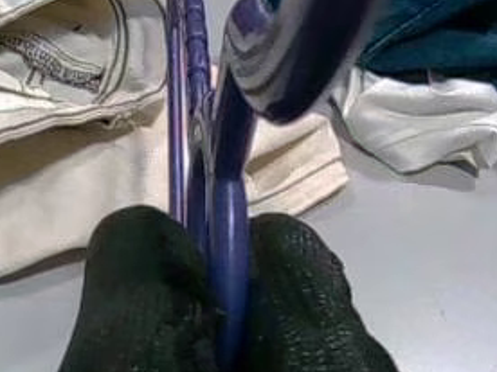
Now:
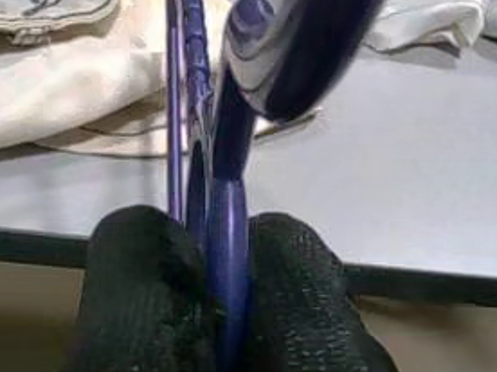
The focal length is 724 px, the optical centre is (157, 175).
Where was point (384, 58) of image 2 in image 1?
[404, 180]
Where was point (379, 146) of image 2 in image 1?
[401, 284]
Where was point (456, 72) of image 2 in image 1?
[475, 193]
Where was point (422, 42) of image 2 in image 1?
[441, 161]
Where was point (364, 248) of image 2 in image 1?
out of view
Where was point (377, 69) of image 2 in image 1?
[396, 189]
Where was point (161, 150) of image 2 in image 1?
hidden
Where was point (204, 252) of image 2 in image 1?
on the gripper
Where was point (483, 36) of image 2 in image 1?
out of view
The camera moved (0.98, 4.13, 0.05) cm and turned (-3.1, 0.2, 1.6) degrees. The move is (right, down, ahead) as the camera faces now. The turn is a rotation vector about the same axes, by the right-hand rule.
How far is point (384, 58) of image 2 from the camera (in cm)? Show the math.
Match in image 1: (404, 180)
Lens distortion: small
Corrected for the turn = (404, 180) rotated by (3.1, -0.2, -1.6) degrees = (401, 134)
Parallax in y = 134 − 58 = 76 px
Pixels from centre = 134 − 175 = -41 px
Depth = (focal length × move down − pixels from centre × move ahead) ÷ parallax = (724 × 4.13 − (-41) × 0.05) ÷ 76 = (2990.12 − (-2.05)) ÷ 76 = 2992.17 ÷ 76 = 39.4 cm
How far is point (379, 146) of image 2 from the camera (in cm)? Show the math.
Match in image 1: (401, 284)
Lens distortion: small
Corrected for the turn = (401, 284) rotated by (3.1, -0.2, -1.6) degrees = (399, 237)
Parallax in y = 237 − 146 = 91 px
Pixels from centre = 237 − 175 = 62 px
Depth = (focal length × move down − pixels from centre × move ahead) ÷ parallax = (724 × 4.13 − 62 × 0.05) ÷ 91 = (2990.12 − 3.1) ÷ 91 = 2987.02 ÷ 91 = 32.8 cm
